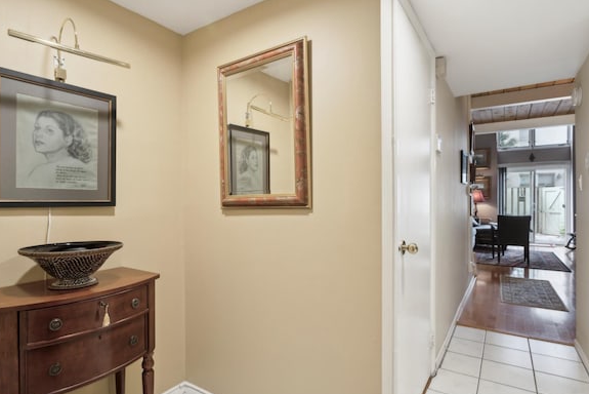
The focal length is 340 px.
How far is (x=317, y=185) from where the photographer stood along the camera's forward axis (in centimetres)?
165

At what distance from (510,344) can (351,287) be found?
2190 mm

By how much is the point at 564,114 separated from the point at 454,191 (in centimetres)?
411

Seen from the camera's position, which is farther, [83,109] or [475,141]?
[475,141]

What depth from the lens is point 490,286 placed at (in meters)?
4.57

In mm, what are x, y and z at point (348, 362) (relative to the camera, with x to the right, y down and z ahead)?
(251, 765, 1549)

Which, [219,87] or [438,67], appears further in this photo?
[438,67]

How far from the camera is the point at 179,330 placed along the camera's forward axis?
2.17m

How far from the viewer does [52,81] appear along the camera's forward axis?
1.59m

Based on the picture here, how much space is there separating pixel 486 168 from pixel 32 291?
10.6m

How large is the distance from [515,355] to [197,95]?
10.0ft

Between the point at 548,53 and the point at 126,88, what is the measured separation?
2.79 metres

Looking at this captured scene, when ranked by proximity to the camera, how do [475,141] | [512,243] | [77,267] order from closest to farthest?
1. [77,267]
2. [512,243]
3. [475,141]

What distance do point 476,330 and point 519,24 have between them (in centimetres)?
255

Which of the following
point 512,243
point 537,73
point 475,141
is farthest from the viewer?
point 475,141

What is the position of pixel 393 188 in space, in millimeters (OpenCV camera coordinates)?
(441, -38, 1495)

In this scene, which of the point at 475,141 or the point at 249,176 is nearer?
the point at 249,176

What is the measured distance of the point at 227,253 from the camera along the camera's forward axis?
199 centimetres

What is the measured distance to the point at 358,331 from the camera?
153cm

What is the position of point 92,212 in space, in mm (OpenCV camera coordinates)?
(-1044, 83, 1751)

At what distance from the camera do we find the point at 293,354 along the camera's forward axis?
1.72m

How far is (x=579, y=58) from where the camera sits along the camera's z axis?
2426mm

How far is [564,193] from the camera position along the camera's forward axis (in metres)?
8.84
